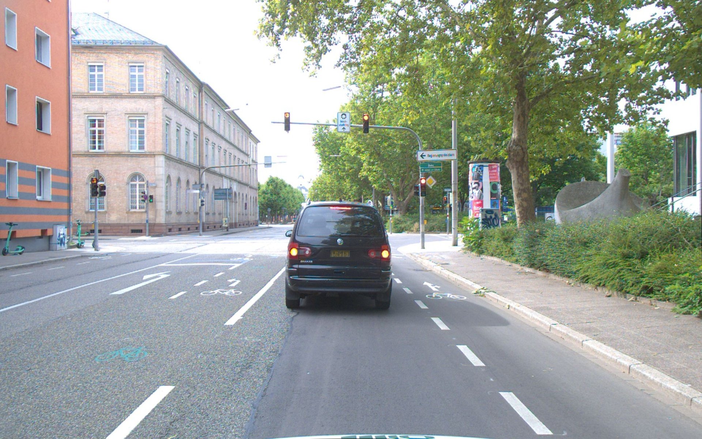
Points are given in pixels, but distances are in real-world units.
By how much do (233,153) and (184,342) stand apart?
68.6 m

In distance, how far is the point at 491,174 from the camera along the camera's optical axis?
94.3 feet

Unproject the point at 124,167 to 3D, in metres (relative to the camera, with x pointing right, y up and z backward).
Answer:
(-17.43, 3.50, -44.39)

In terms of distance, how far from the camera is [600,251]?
438 inches

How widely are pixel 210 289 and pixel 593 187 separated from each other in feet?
33.4

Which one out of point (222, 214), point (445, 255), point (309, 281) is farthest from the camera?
point (222, 214)

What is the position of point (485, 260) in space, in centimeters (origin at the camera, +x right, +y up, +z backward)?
(396, -131, -1820)

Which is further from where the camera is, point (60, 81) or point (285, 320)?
point (60, 81)

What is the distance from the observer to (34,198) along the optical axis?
24270mm

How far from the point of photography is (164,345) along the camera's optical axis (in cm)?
692

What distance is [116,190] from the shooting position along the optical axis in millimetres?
44304

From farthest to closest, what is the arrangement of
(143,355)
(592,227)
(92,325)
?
(592,227) → (92,325) → (143,355)

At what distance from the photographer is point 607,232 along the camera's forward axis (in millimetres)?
11688

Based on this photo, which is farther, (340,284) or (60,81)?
(60,81)

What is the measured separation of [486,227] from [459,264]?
21.3ft

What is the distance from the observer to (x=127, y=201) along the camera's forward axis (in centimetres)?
4436

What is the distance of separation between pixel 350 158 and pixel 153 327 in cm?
5935

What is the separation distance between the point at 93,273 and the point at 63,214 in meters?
12.6

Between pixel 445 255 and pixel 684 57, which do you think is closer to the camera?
pixel 684 57

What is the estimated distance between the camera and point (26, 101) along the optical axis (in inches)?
928

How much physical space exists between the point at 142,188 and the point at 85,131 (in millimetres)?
5753

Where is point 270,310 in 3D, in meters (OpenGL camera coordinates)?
(-1.40, -1.45, -9.59)

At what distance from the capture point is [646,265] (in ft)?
31.6
